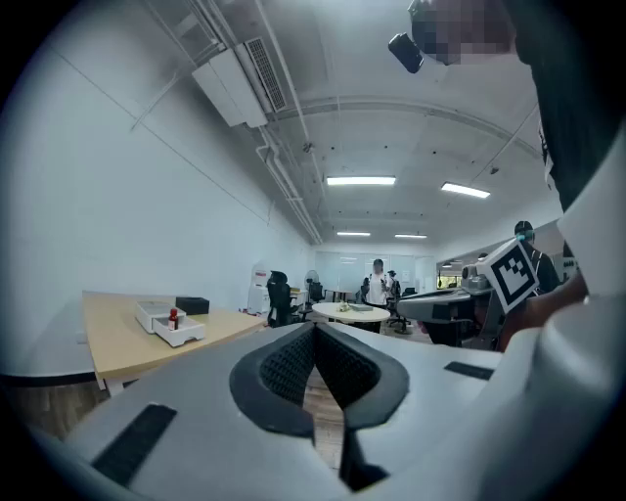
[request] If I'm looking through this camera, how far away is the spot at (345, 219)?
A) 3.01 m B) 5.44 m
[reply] B) 5.44 m
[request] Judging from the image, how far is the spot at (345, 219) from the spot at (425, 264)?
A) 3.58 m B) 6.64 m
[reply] A) 3.58 m
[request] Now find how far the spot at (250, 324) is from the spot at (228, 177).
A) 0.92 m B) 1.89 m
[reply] B) 1.89 m
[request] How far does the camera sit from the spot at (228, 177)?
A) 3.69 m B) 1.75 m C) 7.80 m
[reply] B) 1.75 m
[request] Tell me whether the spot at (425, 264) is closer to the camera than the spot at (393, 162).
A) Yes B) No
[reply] B) No
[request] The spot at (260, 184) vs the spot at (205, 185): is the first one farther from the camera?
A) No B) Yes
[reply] B) Yes
